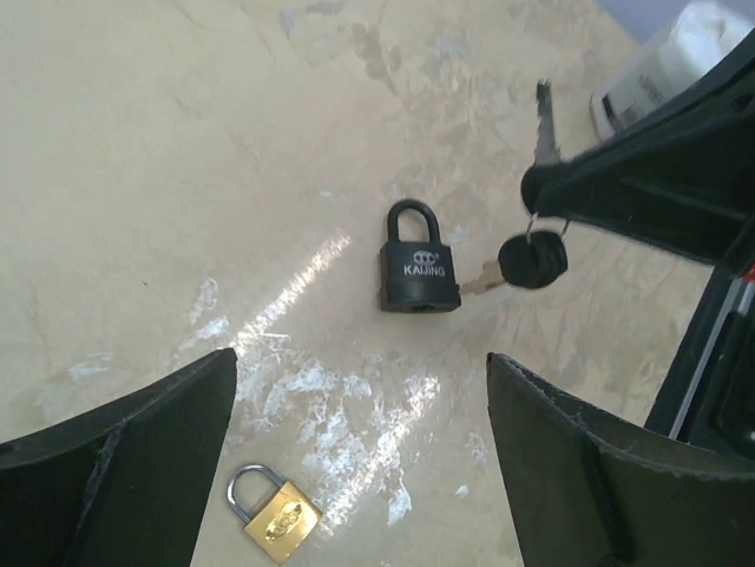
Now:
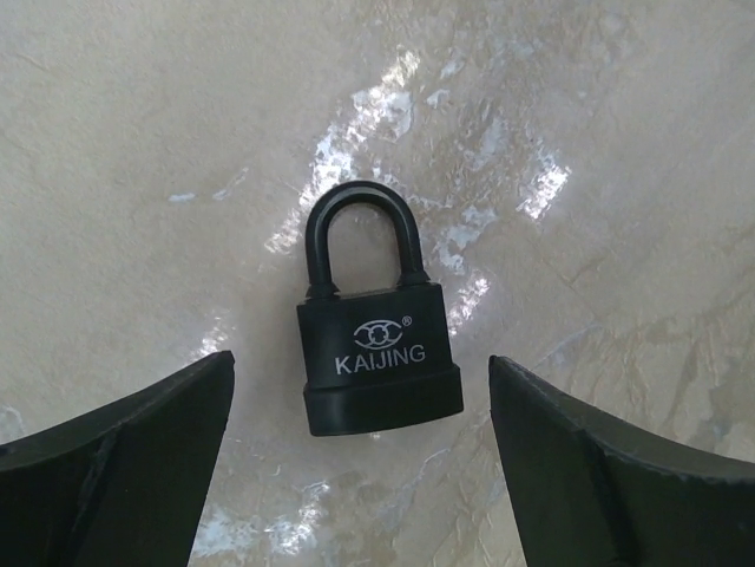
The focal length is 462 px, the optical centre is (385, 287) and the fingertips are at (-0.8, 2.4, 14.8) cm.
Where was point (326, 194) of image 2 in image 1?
[395, 204]
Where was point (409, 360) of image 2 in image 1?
[438, 274]
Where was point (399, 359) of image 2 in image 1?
[433, 272]
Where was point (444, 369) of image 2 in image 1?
[452, 284]
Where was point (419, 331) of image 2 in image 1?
[442, 262]
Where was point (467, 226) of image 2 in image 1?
[457, 234]
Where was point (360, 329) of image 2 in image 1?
[416, 253]
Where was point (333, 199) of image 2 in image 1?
[399, 206]
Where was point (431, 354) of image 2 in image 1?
[446, 274]
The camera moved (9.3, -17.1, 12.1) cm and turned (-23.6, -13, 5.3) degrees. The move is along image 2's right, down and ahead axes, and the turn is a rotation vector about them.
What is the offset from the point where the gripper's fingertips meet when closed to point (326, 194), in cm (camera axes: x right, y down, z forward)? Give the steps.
Match in image 1: (395, 204)
Lens distortion: small
Without the rotation = (395, 204) rotated by (23.6, 13, -5.3) degrees = (496, -36)
Shift in y = -36 - 194 = -230 px
Pixels from centre = -36 - 287 = -323 px
Depth = (focal length · move down - pixels from centre · move ahead) / shift = (462 · (-17.1) - (-323) · 12.1) / (-230) = (-7900.2 - (-3908.3)) / (-230) = -3991.9 / (-230) = 17.4 cm
Right of the camera = (x - centre x) · depth / focal length = (326 - 385) · 17.4 / 462 = -2.2 cm
Down from the camera = (y - centre y) · depth / focal length = (194 - 287) · 17.4 / 462 = -3.5 cm
From the fingertips = (right, down, depth) - fingertips = (-2.2, -3.5, 17.4) - (-0.8, 2.4, 14.8) = (-1.4, -5.9, 2.6) cm
Would the fingertips close on that exact spot? no
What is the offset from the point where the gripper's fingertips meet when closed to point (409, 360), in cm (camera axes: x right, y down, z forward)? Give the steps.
Match in image 1: (438, 274)
Lens distortion: small
Without the rotation = (438, 274) rotated by (23.6, 13, -5.3) degrees = (551, 50)
Shift in y = 50 - 360 = -310 px
Pixels from centre = 50 - 287 = -237 px
Depth = (focal length · move down - pixels from centre · move ahead) / shift = (462 · (-17.1) - (-237) · 12.1) / (-310) = (-7900.2 - (-2867.7)) / (-310) = -5032.5 / (-310) = 16.2 cm
Right of the camera = (x - centre x) · depth / focal length = (409 - 385) · 16.2 / 462 = 0.8 cm
Down from the camera = (y - centre y) · depth / focal length = (360 - 287) · 16.2 / 462 = 2.6 cm
From the fingertips = (right, down, depth) - fingertips = (0.8, 2.6, 16.2) - (-0.8, 2.4, 14.8) = (1.6, 0.2, 1.4) cm
Would the fingertips close on that exact spot? maybe
